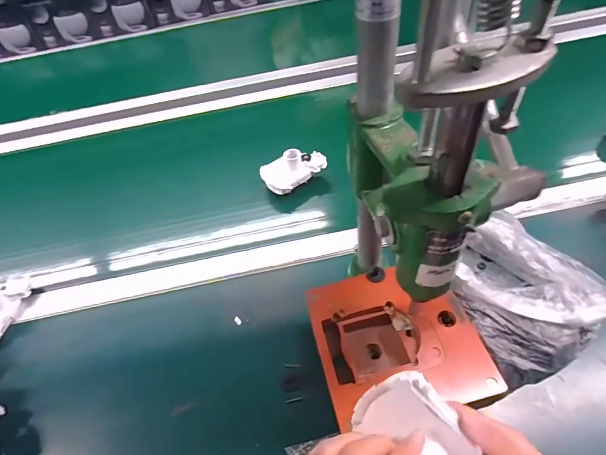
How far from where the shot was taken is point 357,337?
40.0 cm

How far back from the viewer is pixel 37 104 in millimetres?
1139

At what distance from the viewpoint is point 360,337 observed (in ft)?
1.315

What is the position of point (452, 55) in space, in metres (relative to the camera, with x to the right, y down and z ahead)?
(0.067, -0.077, 0.167)

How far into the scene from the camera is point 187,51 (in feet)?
3.635

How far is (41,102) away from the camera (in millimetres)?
1138

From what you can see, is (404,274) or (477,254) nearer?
(404,274)

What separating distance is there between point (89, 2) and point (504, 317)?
4.029ft

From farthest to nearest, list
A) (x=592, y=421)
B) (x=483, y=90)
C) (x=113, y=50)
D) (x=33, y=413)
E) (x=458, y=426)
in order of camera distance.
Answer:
(x=113, y=50)
(x=33, y=413)
(x=592, y=421)
(x=458, y=426)
(x=483, y=90)

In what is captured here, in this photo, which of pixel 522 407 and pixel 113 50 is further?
pixel 113 50

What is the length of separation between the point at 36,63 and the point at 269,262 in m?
0.972

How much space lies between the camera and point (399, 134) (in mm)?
275

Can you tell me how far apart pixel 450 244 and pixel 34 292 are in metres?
0.579

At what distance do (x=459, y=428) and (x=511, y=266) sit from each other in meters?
0.280

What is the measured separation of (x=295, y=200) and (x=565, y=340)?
1.326 ft

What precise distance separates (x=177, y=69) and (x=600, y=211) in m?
1.097

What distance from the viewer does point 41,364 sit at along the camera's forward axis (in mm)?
478

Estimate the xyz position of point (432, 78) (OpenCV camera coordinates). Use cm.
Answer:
(5.6, -6.5, 16.1)

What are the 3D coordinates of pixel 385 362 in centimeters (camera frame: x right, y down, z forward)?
(8.6, 13.9, 38.5)

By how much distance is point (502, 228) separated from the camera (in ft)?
1.516

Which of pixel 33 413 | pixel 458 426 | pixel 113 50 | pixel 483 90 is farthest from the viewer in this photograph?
pixel 113 50

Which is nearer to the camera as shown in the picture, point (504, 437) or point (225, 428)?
point (504, 437)

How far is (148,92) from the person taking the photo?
1118mm
